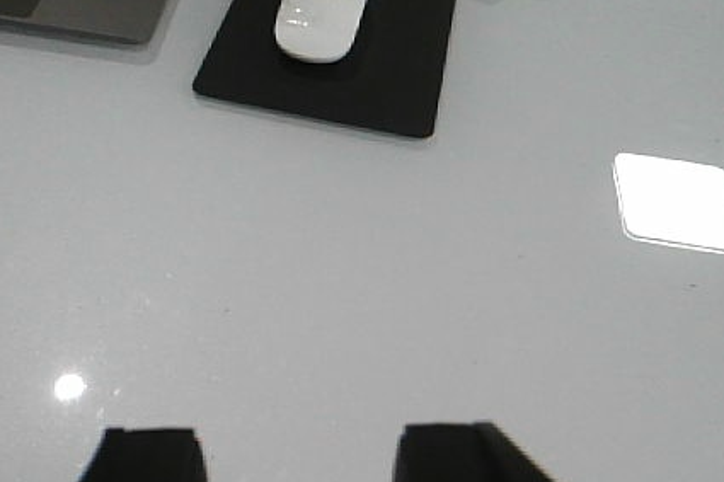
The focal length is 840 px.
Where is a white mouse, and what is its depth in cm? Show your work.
Position in the image: (322, 5)
Edges: (280, 3), (356, 29)
Apparent size = √((356 - 280)² + (29 - 3)²) = 80 px
Actual size ≈ 5.7 cm
Distance = focal length × actual size / apparent size = 840 × 5.7 / 80 = 59.9 cm
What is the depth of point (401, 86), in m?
0.581
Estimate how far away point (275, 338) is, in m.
0.435
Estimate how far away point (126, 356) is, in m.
0.421
